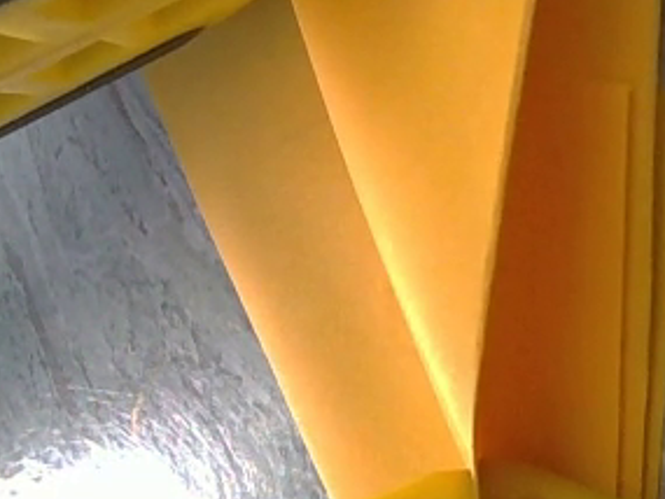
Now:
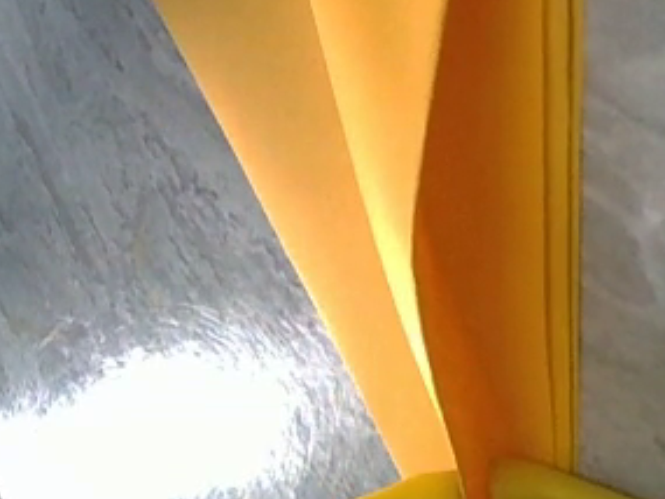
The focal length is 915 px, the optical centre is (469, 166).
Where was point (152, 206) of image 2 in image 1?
[161, 374]
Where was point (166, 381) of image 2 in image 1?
out of view
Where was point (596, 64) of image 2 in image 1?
out of view
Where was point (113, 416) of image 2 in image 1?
out of view
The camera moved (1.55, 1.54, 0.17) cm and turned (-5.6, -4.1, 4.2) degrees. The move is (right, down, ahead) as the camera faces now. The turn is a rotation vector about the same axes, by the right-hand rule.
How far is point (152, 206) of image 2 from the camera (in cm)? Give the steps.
In image 1: (161, 374)
Lens distortion: small
Corrected for the turn = (161, 374) rotated by (5.6, 4.1, -4.2) degrees = (249, 297)
Parallax in x = 249 - 152 = 97 px
Pixels from centre = 249 - 469 = -220 px
Depth = (focal length · move right - pixels from centre · move ahead) / parallax = (915 · 1.55 - (-220) · 0.17) / 97 = (1418.25 - (-37.4)) / 97 = 1455.65 / 97 = 15.0 cm
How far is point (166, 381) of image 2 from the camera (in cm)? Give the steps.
In image 1: out of view, so can't triangulate
Estimated depth ≈ 15.8 cm
